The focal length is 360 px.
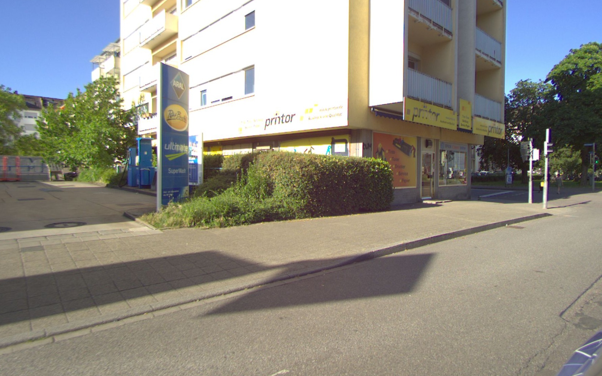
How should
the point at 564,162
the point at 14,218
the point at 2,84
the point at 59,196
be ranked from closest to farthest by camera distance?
1. the point at 14,218
2. the point at 59,196
3. the point at 2,84
4. the point at 564,162

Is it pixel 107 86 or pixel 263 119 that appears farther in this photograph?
pixel 107 86

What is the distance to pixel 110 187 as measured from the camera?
18.7m

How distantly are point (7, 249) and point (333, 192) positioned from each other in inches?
300

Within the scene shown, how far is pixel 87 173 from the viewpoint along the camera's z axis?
23860 millimetres

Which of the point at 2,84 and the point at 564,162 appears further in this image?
the point at 564,162

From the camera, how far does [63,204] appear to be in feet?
37.5

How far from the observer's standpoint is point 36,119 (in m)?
23.9

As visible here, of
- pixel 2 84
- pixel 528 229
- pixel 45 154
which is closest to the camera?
pixel 528 229

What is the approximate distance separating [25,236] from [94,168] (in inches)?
691

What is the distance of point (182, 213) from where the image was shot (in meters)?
8.46

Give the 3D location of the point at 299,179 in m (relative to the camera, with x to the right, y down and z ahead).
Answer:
(-0.05, -0.24, 10.03)

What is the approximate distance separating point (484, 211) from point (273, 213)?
298 inches

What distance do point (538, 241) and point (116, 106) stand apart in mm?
29862

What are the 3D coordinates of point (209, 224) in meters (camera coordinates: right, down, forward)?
(-2.14, 0.81, 8.43)

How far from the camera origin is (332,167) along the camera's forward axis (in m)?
10.6

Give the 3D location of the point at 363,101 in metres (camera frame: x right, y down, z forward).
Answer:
(2.26, -3.02, 12.85)

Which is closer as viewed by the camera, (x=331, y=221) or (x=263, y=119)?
(x=331, y=221)

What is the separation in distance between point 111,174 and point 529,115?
40.9 metres

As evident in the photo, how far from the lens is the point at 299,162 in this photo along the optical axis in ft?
33.0

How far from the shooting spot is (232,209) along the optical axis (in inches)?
359

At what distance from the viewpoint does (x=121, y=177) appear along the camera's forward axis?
1908 cm

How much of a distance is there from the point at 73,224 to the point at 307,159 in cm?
589
